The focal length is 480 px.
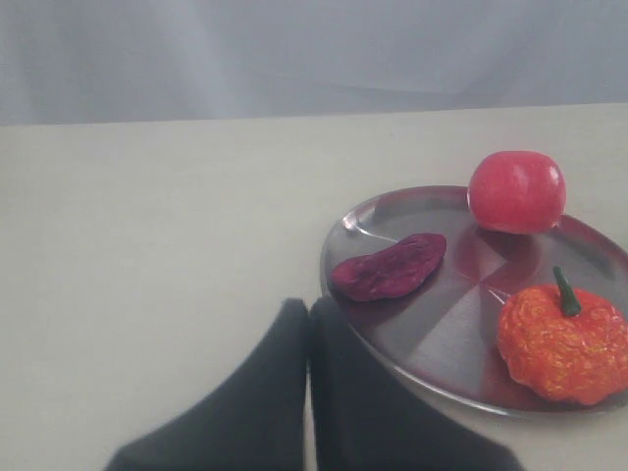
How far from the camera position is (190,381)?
0.31 m

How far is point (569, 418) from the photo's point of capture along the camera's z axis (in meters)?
0.28

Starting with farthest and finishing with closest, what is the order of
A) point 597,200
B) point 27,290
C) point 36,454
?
point 597,200 → point 27,290 → point 36,454

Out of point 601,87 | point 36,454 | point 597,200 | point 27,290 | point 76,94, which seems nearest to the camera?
point 36,454

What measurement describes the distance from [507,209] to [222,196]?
0.899ft

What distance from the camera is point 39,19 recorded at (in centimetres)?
70.9

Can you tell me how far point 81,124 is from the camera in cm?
65.7

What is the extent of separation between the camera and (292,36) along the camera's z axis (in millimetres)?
793

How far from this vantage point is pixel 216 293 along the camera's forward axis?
0.38 metres

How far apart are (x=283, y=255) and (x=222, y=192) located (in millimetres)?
126

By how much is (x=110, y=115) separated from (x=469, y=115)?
0.57 meters

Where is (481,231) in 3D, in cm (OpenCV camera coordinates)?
(15.4, 1.6, 44.1)

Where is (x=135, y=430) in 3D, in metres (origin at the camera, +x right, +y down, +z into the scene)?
(-0.104, 0.128, 0.288)

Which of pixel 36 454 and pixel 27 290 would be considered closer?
pixel 36 454

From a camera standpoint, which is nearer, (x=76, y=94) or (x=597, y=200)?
(x=597, y=200)

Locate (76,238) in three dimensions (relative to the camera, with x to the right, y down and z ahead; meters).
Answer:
(-0.213, 0.023, 0.439)

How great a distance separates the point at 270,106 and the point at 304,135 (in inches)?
10.03

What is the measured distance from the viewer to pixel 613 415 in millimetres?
293

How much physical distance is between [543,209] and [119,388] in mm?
336

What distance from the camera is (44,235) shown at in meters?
0.44

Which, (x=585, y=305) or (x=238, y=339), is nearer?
(x=585, y=305)

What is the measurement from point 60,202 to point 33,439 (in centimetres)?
26.6

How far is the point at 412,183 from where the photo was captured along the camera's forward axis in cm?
53.4
